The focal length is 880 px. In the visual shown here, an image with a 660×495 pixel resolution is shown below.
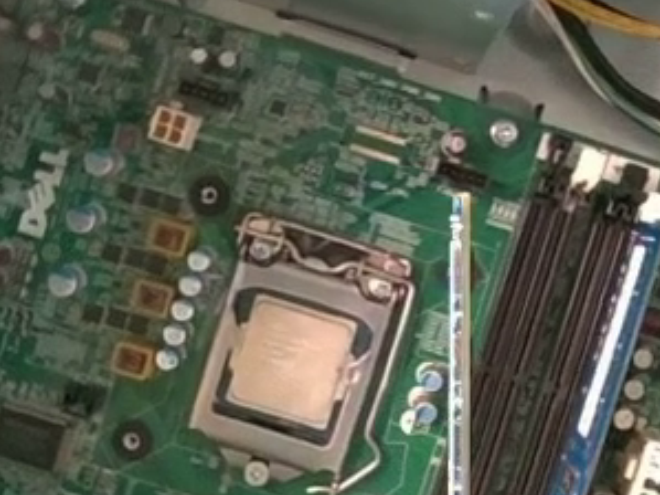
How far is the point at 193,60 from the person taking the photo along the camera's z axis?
0.807ft

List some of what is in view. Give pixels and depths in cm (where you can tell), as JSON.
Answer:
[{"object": "CPU socket", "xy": [288, 365], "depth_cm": 25.5}, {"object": "ram", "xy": [462, 374]}, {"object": "blue strip", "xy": [614, 352], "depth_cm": 22.8}]

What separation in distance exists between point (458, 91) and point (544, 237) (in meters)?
0.052

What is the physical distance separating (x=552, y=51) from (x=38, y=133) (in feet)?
0.510

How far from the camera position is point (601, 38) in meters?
0.260

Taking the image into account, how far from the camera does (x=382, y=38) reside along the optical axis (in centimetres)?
25.3

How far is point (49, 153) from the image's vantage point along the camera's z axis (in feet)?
0.860

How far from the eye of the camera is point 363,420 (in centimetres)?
25.7

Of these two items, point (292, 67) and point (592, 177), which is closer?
point (592, 177)

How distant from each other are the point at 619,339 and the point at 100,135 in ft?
0.519

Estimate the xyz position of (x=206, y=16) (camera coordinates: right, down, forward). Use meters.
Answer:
(-0.036, -0.068, 0.258)

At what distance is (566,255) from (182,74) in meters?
0.124

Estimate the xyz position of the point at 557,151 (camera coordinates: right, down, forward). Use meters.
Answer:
(0.065, -0.028, 0.246)

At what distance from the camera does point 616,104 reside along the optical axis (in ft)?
0.804

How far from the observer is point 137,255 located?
261 mm

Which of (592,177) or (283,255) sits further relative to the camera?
(283,255)

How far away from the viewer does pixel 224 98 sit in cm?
24.7

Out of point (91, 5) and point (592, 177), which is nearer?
point (592, 177)
